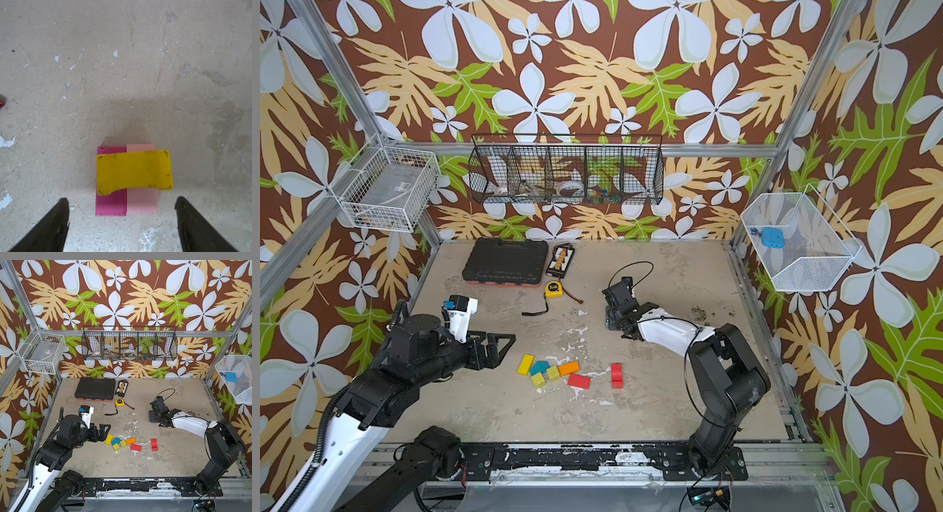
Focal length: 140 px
1. Operator question: how far should I jog the arm left/right and up/down to center on the tower at (x=134, y=172)? Use centimeters. No need to be exact. Answer in a sentence.
The end effector points straight at the tower at (x=134, y=172) after shifting 1 centimeter right and 1 centimeter up.
2. Given the gripper's current pointing direction, how far ahead of the fingertips is the tower at (x=134, y=172)? Use centimeters. No need to be exact. Answer in a sentence.
The remaining forward travel before the fingers are even with the tower at (x=134, y=172) is 2 centimeters.
